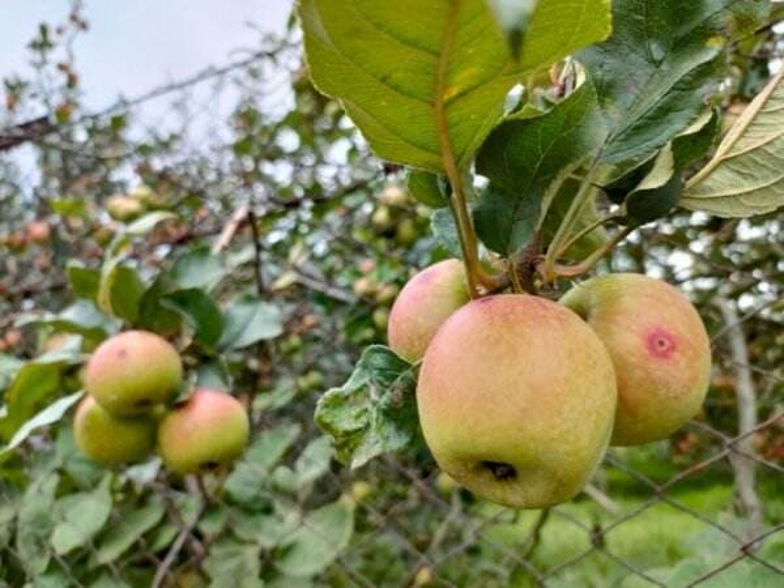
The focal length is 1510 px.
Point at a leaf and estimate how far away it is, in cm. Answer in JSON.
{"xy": [533, 167], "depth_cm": 46.5}
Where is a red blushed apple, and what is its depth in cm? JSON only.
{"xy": [516, 399], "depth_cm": 41.7}
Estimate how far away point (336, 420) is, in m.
0.486
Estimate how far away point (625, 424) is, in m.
0.455
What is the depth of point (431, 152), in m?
0.434
